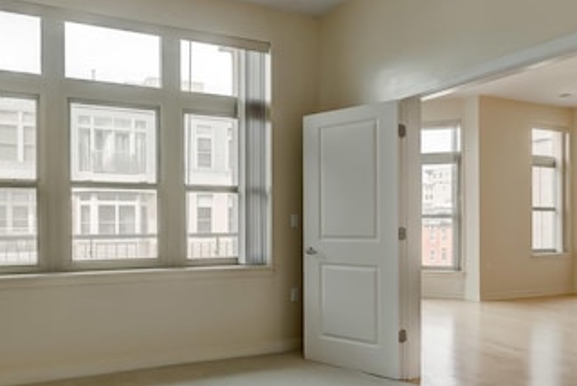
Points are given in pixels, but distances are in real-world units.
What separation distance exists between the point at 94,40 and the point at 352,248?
2616mm

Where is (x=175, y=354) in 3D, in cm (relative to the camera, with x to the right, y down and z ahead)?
(-93, 133, 432)

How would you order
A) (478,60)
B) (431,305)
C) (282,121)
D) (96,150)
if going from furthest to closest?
(431,305) → (282,121) → (96,150) → (478,60)

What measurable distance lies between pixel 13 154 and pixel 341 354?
297 centimetres

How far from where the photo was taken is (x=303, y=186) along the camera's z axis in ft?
15.9

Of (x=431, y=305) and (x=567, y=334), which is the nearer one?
(x=567, y=334)

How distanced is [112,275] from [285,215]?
64.9 inches

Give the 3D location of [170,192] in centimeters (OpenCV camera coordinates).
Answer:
(-100, 0, 448)

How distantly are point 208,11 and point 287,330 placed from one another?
288cm

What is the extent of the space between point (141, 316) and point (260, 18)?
2.77m

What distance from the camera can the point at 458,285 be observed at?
8.41 meters

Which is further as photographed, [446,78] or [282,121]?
[282,121]

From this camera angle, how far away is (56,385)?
12.2ft

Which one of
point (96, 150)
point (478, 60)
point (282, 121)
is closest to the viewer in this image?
point (478, 60)

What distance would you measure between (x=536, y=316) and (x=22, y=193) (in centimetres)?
605

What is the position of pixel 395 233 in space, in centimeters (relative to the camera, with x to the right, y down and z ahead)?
(78, 31, 405)

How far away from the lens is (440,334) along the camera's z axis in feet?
18.9

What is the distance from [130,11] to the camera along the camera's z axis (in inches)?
168

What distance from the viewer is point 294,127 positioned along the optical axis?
5.01 m

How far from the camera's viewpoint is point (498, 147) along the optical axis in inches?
339

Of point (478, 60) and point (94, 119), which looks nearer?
point (478, 60)

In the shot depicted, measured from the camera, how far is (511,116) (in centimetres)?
878

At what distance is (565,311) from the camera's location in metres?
7.30
